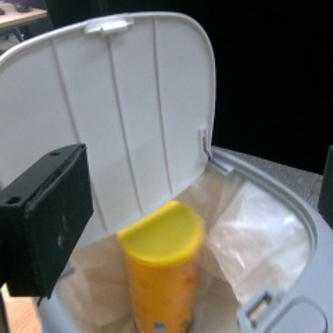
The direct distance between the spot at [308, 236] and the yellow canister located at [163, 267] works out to 11.2 centimetres.
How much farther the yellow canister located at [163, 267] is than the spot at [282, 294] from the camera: 7.5 centimetres.
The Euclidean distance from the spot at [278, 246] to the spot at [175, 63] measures 15.4 centimetres.
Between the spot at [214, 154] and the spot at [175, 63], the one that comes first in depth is the spot at [175, 63].
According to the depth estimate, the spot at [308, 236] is 20.4 centimetres from the camera.
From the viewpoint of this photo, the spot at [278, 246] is 21.8 centimetres away.
